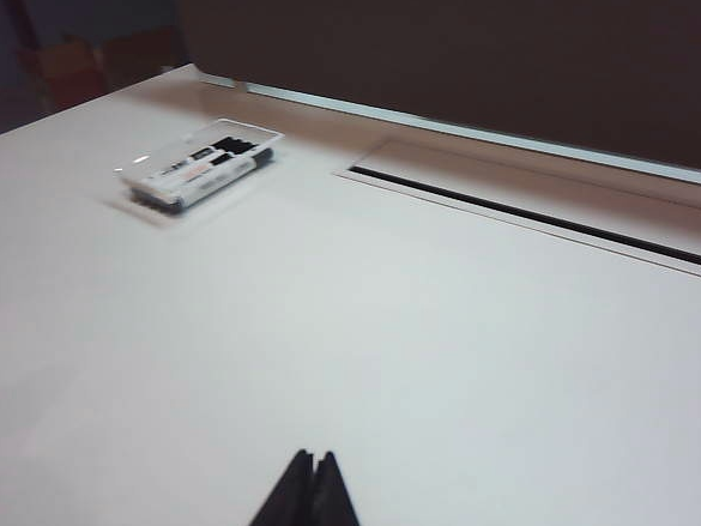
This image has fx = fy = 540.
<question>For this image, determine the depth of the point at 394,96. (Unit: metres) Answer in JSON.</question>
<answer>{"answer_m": 0.691}</answer>
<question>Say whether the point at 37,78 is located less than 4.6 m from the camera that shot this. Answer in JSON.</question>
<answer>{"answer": true}</answer>
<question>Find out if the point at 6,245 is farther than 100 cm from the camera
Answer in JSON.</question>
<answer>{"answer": false}</answer>
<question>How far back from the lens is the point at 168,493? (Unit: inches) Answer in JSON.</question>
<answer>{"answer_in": 12.5}</answer>
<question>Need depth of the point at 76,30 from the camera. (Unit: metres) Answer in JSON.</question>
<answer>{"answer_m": 2.793}</answer>
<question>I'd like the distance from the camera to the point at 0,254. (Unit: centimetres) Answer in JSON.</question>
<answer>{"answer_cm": 53.7}</answer>
